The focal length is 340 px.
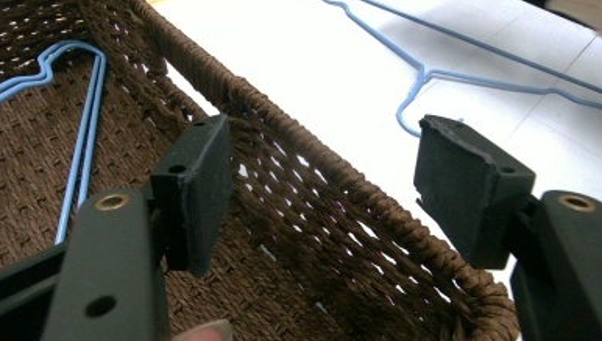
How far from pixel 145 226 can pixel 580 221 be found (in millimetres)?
87

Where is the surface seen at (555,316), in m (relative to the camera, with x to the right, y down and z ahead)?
(0.046, 0.027, 0.061)

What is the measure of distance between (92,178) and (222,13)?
25.1cm

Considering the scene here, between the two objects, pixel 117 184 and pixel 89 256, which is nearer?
pixel 89 256

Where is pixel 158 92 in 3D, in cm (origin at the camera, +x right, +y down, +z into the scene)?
(-10.1, -5.5, 24.0)

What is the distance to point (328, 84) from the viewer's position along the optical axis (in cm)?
34.4

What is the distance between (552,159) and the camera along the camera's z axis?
0.315 metres

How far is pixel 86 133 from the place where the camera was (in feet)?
0.891

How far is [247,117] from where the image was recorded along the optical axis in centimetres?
17.0

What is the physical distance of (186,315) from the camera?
0.658 feet

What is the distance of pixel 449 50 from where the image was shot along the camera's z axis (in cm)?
40.5

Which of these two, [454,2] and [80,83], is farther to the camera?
[454,2]

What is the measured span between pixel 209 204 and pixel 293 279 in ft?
0.482

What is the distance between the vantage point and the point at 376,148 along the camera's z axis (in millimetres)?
300

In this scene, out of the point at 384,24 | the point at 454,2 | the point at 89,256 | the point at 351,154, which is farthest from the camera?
the point at 454,2

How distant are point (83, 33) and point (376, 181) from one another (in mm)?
301

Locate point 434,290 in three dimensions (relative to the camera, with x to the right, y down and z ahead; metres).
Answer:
(0.050, 0.045, 0.127)

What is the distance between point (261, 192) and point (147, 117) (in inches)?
6.09

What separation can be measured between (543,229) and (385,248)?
7.1cm

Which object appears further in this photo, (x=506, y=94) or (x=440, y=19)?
(x=440, y=19)

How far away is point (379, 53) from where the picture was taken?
386 millimetres

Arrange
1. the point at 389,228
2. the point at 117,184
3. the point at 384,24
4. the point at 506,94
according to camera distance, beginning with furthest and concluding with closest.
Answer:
the point at 384,24
the point at 506,94
the point at 117,184
the point at 389,228

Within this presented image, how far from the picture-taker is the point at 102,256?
6.0 cm
